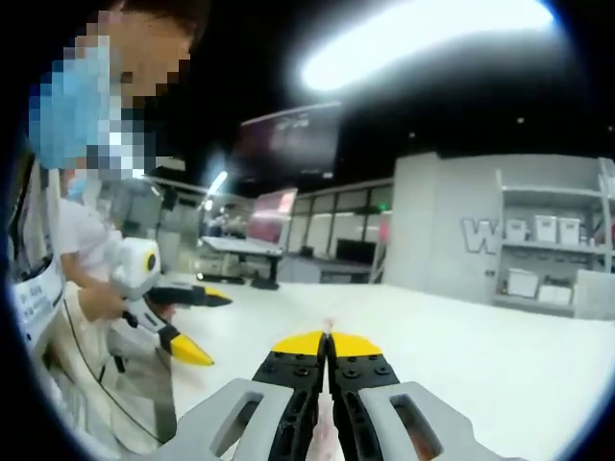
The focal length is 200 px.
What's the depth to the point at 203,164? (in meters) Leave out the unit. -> 4.103
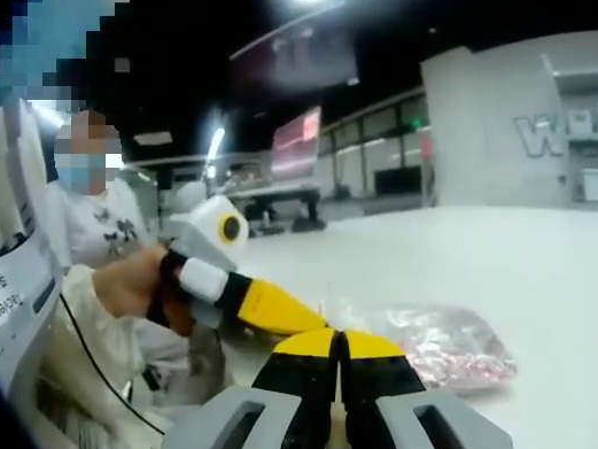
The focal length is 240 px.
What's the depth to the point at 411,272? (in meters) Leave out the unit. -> 0.286
